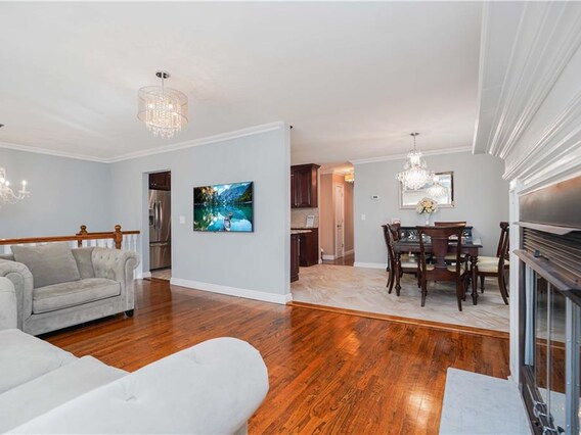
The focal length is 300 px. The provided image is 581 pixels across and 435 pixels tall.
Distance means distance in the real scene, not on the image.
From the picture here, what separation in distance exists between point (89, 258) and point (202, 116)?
2273 mm

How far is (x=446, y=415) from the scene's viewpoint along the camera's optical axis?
1.80 meters

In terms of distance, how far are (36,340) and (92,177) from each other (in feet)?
17.8

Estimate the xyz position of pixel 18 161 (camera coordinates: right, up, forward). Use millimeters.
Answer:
(-4772, 978, 5149)

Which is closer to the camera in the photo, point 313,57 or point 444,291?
point 313,57

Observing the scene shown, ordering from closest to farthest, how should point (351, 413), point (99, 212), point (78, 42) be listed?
point (351, 413) → point (78, 42) → point (99, 212)

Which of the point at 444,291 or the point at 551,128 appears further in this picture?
the point at 444,291

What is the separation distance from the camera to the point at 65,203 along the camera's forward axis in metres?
5.79

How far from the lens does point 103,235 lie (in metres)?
4.51

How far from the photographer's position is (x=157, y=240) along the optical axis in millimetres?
6298

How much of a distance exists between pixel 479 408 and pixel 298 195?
5.96 meters

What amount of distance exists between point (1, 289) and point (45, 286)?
4.78 ft

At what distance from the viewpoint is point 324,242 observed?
858 centimetres

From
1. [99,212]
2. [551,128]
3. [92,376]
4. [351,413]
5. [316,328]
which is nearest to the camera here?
[551,128]

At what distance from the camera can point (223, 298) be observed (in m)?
4.36

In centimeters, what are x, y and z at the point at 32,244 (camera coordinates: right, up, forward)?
(-309, -32, 351)

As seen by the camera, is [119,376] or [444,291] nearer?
[119,376]

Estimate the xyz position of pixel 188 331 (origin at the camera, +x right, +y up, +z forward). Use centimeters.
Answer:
(-104, -116, 307)

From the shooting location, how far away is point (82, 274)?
358cm

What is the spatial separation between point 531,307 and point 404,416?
37.1 inches

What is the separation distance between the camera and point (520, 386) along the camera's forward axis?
77.6 inches

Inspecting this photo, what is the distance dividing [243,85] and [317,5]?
1234 mm

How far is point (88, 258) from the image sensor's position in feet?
12.1
